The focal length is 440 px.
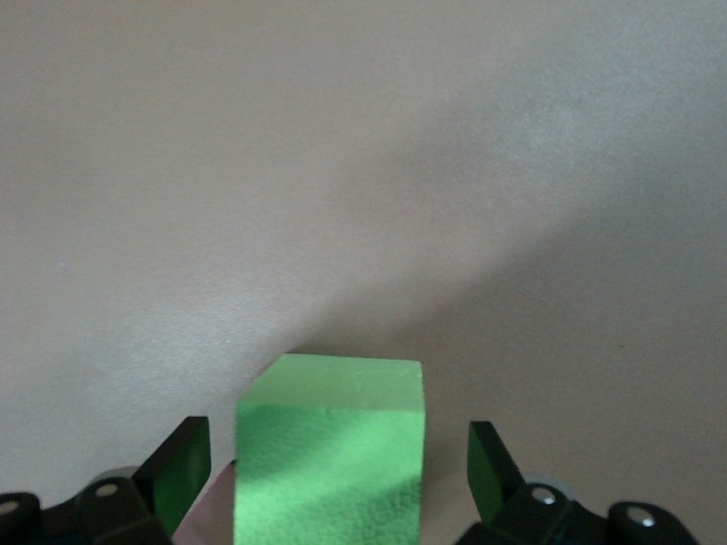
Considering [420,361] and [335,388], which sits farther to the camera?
[420,361]

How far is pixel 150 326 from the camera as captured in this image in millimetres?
198

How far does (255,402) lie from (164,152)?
12.2 cm

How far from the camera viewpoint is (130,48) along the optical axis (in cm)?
19.0

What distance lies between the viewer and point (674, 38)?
0.586ft

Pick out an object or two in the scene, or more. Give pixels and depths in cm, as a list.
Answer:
- green block (331, 449): 13.5 cm

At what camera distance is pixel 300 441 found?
0.445ft

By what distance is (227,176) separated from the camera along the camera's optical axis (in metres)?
0.19

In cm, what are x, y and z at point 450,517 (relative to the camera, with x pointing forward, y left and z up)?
(19.7, -3.8, -10.8)

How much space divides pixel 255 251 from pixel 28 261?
10.5cm

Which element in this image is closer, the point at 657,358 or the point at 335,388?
the point at 335,388

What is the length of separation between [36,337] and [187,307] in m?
0.07

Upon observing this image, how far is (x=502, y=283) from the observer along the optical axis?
0.19 m

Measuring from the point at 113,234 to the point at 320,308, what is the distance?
9.9cm

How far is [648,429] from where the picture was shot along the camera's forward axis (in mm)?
189

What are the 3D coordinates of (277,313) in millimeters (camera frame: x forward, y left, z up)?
(195, 39, -16)

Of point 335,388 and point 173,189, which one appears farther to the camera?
point 173,189

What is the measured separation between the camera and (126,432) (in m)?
0.20
